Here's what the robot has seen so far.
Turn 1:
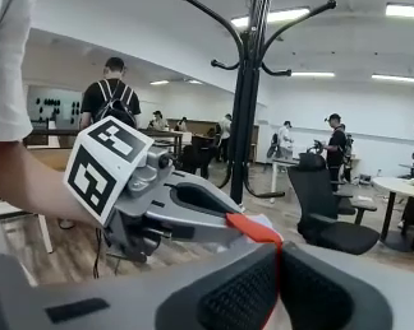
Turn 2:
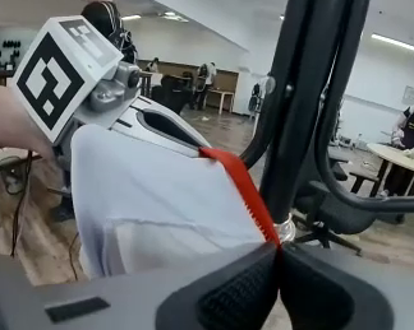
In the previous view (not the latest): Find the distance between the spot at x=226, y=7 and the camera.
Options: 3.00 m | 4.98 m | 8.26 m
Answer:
3.00 m
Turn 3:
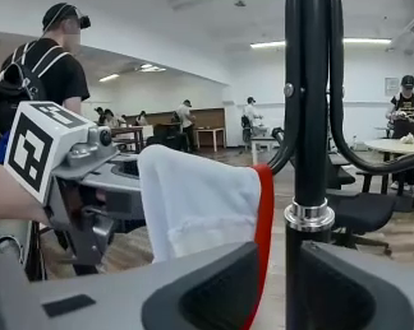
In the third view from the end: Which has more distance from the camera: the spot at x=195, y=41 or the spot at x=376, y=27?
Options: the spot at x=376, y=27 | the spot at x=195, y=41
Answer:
the spot at x=195, y=41
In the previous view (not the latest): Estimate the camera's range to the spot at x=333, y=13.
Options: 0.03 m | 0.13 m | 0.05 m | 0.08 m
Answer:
0.08 m
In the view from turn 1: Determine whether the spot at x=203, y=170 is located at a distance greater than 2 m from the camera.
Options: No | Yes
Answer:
Yes
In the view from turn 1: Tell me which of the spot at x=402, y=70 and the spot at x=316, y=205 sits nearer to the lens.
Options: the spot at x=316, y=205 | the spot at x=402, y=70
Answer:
the spot at x=316, y=205
